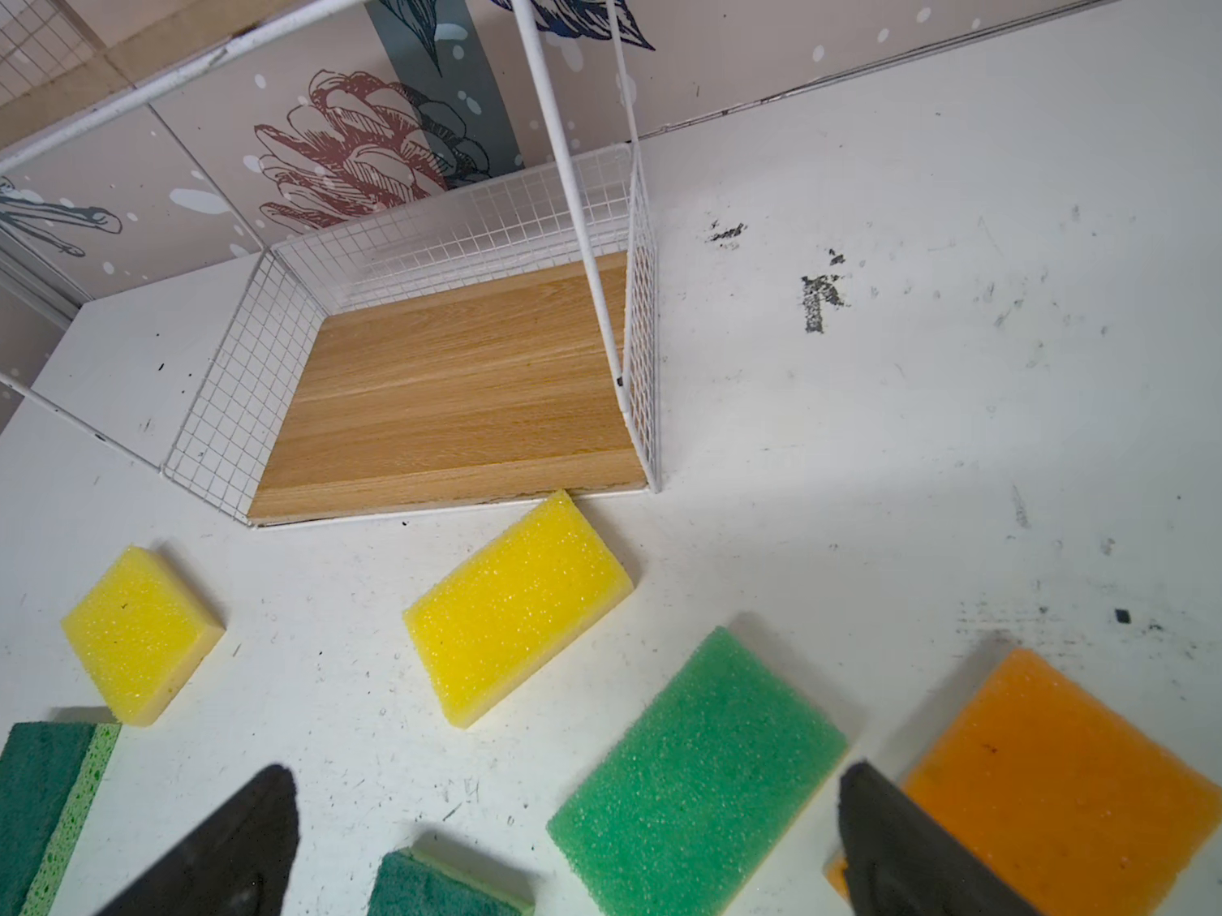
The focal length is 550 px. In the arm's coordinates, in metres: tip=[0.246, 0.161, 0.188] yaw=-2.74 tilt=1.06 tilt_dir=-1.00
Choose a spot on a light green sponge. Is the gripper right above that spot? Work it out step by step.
Light green sponge: pixel (697, 792)
Going straight down, the gripper lands at: (680, 824)
Error right in the image ≈ 0.008 m
Error up in the image ≈ 0.011 m
Image right, in the arm's axes = (cos(yaw), sin(yaw)) = (cos(-2.74), sin(-2.74)) = (-0.920, -0.391)
Image up, in the arm's axes = (-sin(yaw), cos(yaw)) = (0.391, -0.920)
Move = error right × image right + error up × image up = 0.008 × (-0.920, -0.391) + 0.011 × (0.391, -0.920) = (-0.003, -0.013) m
New position = tip + move = (0.246, 0.161) + (-0.003, -0.013) = (0.243, 0.148) m
Distance to move = √((-0.003)² + (-0.013)²) = 0.013 m
Lined up (within 0.02 m)? 0.013 < 0.02, so yes
